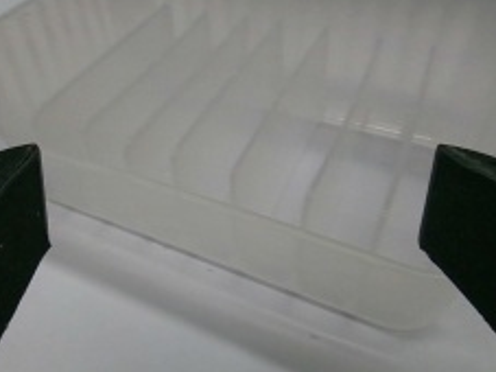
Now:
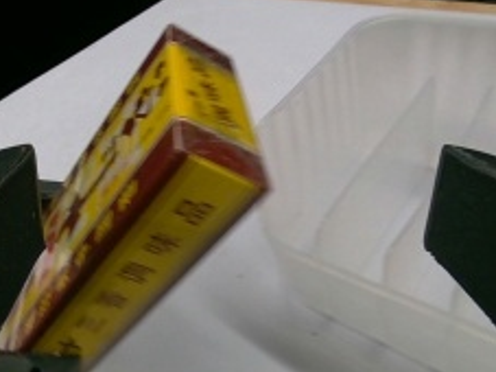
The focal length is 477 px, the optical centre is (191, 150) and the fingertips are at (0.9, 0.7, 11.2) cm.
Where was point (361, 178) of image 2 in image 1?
[80, 78]
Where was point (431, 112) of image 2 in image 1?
[165, 36]
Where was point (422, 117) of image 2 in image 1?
[154, 38]
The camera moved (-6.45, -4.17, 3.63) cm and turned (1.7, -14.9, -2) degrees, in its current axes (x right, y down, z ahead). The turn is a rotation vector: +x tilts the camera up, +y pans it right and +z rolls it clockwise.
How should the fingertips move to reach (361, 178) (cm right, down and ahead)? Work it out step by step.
Match in image 1: (80, 78)
Lens distortion: small
Corrected for the turn = (80, 78) rotated by (-1.7, 14.9, 2) degrees = (208, 93)
Disparity in x = 208 - 361 = -153 px
Pixels from centre = 208 - 191 = 17 px
Depth = (focal length · move right - pixels from centre · move ahead) / disparity = (477 · (-6.45) - 17 · 3.63) / (-153) = (-3076.65 - 61.71) / (-153) = -3138.36 / (-153) = 20.5 cm
Right of the camera = (x - centre x) · depth / focal length = (361 - 191) · 20.5 / 477 = 7.3 cm
Down from the camera = (y - centre y) · depth / focal length = (178 - 150) · 20.5 / 477 = 1.2 cm
From the fingertips = (right, down, depth) - fingertips = (7.3, 1.2, 20.5) - (0.9, 0.7, 11.2) = (6.4, 0.5, 9.3) cm
Is that point where the fingertips would close? no
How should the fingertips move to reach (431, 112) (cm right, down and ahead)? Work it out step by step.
Match in image 1: (165, 36)
Lens distortion: small
Corrected for the turn = (165, 36) rotated by (-1.7, 14.9, 2) degrees = (294, 50)
Disparity in x = 294 - 431 = -137 px
Pixels from centre = 294 - 191 = 103 px
Depth = (focal length · move right - pixels from centre · move ahead) / disparity = (477 · (-6.45) - 103 · 3.63) / (-137) = (-3076.65 - 373.89) / (-137) = -3450.54 / (-137) = 25.2 cm
Right of the camera = (x - centre x) · depth / focal length = (431 - 191) · 25.2 / 477 = 12.7 cm
Down from the camera = (y - centre y) · depth / focal length = (112 - 150) · 25.2 / 477 = -2.0 cm
From the fingertips = (right, down, depth) - fingertips = (12.7, -2.0, 25.2) - (0.9, 0.7, 11.2) = (11.8, -2.7, 14.0) cm
Is that point where the fingertips would close? no
